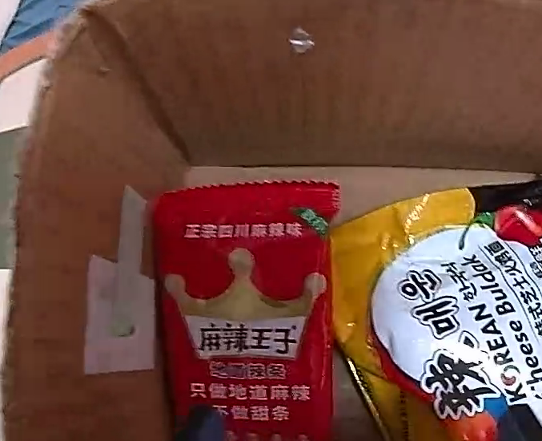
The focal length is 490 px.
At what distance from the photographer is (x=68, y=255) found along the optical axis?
109 mm

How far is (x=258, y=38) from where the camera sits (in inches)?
4.55

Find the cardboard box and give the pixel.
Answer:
(435, 73)

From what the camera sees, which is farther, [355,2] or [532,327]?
[532,327]

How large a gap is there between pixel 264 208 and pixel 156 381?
0.067 metres

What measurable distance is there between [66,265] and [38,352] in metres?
0.022

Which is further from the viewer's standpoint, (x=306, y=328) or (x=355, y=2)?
(x=306, y=328)

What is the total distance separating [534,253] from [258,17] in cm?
12.1

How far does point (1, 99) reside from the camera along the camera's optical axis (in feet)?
0.838

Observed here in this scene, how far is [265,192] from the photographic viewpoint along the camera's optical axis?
0.510 feet

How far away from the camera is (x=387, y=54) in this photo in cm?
11.9

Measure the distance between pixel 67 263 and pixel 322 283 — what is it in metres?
0.077

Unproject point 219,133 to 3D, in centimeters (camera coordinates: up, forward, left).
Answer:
(2.9, 16.4, 1.8)

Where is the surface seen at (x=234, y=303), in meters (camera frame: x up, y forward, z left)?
(-0.026, 0.155, 0.012)

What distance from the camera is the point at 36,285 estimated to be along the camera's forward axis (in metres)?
0.096

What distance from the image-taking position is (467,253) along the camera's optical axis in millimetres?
157

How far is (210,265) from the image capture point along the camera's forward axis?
0.156 m
